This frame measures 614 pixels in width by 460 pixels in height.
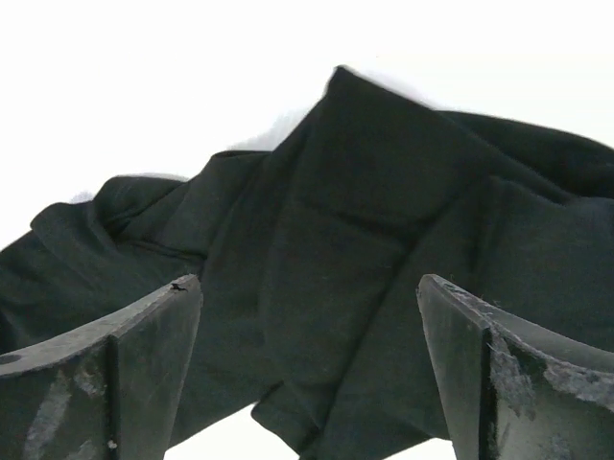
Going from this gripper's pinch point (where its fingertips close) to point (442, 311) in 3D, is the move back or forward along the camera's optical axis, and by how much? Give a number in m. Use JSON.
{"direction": "back", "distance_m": 0.026}

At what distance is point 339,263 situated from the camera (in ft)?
0.747

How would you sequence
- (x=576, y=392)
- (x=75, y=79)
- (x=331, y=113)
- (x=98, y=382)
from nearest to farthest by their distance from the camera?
1. (x=576, y=392)
2. (x=98, y=382)
3. (x=331, y=113)
4. (x=75, y=79)

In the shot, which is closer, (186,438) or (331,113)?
(331,113)

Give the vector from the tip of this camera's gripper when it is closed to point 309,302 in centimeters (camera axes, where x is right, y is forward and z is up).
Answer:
(0.1, 8.5, -2.1)

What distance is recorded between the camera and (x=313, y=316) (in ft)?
0.776

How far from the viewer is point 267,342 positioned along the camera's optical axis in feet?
0.806

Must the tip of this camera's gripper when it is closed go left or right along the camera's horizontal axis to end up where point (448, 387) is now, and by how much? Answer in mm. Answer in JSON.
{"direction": "right", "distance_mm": 40}

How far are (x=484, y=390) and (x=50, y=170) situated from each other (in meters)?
0.287

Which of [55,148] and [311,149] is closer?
[311,149]

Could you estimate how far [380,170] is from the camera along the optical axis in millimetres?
223

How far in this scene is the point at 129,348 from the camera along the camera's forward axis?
0.307 feet

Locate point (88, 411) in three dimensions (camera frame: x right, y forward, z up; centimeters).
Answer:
(-4.1, 7.7, -3.4)

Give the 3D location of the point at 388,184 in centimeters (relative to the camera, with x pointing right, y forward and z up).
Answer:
(4.4, 22.3, 2.4)

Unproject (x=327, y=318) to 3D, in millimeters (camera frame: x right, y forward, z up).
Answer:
(12, 236, -51)

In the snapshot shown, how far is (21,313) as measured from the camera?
0.950 feet

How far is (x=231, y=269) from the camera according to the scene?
24.1 cm

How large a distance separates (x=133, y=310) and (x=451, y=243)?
0.531 ft

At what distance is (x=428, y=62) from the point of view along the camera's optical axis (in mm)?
229

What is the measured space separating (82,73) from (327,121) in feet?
0.520

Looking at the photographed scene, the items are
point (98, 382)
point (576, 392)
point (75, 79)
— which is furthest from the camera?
point (75, 79)

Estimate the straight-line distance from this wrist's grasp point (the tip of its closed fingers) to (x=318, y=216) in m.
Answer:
0.083

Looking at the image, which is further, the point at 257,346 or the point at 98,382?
the point at 257,346

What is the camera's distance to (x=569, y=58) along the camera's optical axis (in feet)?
0.719

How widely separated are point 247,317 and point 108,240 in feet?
0.328

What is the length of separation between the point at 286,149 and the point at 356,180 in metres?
0.043

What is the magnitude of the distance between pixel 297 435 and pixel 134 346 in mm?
214
